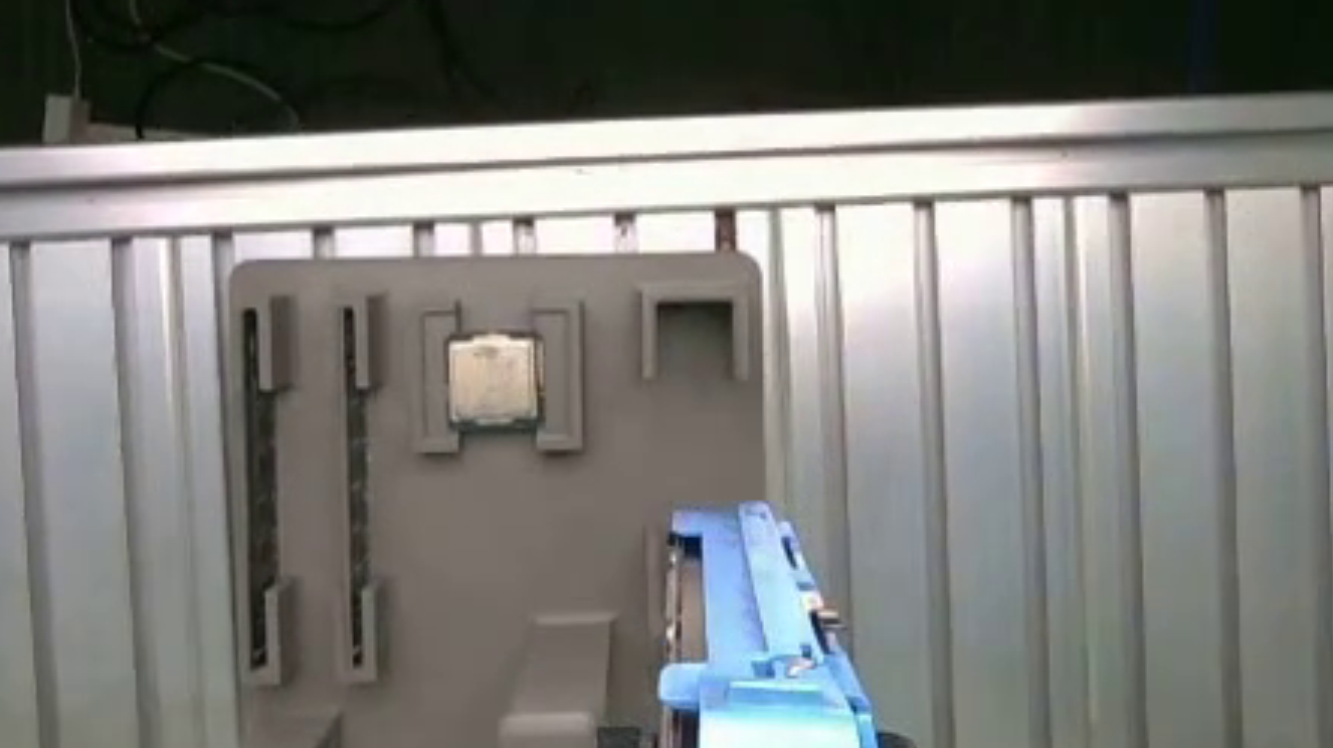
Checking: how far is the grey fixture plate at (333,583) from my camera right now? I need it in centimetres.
46.3 centimetres.
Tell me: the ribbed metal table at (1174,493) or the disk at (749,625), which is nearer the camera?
The disk.
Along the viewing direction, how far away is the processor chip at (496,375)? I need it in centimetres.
45.4 centimetres.
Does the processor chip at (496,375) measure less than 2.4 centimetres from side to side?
No.
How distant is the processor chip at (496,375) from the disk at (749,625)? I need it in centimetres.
28.8 centimetres.
